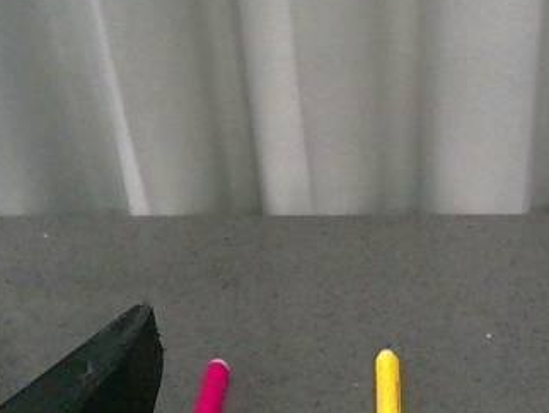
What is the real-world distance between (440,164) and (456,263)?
110 millimetres

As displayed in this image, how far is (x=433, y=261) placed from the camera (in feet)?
1.856

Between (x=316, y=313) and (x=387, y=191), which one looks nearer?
(x=316, y=313)

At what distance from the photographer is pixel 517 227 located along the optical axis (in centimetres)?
59.5

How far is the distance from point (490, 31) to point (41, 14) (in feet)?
1.292

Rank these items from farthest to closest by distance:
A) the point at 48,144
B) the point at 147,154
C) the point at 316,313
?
1. the point at 48,144
2. the point at 147,154
3. the point at 316,313

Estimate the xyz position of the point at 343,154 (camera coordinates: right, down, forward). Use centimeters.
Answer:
(6.5, -4.8, 62.5)

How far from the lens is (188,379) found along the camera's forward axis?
0.483 meters

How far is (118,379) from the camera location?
9.1cm

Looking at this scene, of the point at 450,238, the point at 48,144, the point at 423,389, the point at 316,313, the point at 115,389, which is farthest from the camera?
the point at 48,144

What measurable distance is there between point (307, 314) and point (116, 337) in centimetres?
44.0

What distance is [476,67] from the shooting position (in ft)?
1.812

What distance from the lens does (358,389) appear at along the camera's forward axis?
1.491 feet

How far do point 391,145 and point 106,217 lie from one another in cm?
28.0

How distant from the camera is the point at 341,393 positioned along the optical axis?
1.492ft

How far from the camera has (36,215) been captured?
718 millimetres

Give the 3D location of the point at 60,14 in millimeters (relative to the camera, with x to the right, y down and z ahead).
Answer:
(-188, -171, 627)

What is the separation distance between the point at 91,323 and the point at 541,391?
1.100 ft

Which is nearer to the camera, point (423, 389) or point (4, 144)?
point (423, 389)

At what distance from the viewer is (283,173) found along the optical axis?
0.634 metres

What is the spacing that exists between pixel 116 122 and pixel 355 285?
0.843ft

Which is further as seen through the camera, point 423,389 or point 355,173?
point 355,173

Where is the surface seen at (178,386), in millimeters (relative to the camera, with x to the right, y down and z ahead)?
(-63, 122, 479)
